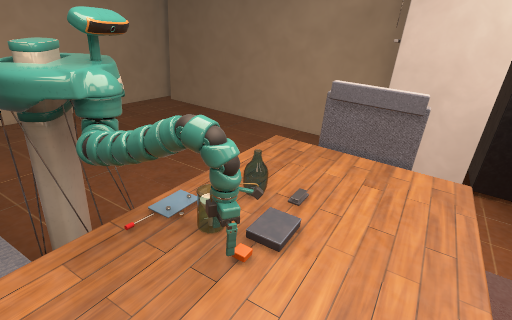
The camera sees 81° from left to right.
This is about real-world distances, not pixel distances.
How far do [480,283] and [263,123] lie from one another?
405.8cm

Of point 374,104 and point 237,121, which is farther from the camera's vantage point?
point 237,121

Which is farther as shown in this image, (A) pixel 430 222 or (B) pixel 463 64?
(B) pixel 463 64

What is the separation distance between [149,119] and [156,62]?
5.122ft

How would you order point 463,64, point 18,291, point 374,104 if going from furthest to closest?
point 463,64, point 374,104, point 18,291

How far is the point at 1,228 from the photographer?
2.021 meters

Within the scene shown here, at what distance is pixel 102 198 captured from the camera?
244.9 centimetres

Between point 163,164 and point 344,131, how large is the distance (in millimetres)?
2049

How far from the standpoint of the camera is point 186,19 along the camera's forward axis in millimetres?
4989

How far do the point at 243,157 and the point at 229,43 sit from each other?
3.693m

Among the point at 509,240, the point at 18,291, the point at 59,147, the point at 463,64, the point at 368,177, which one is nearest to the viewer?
the point at 18,291

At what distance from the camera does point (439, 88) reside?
2828mm

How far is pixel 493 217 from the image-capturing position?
267.2cm

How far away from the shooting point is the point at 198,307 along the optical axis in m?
0.692

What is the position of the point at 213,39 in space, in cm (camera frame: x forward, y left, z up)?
(483.6, 68.5, 194.1)

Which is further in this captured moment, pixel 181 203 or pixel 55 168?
pixel 55 168

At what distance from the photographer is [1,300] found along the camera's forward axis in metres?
0.668

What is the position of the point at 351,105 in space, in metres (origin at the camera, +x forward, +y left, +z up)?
(1.628, -0.518, 0.295)

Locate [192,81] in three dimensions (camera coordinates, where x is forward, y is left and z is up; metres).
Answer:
(5.331, 1.127, 1.394)

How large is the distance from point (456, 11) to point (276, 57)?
229.5 cm

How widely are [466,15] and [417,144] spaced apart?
184.5 centimetres

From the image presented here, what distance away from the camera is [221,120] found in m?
4.721

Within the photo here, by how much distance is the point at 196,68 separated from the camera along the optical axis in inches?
204.55
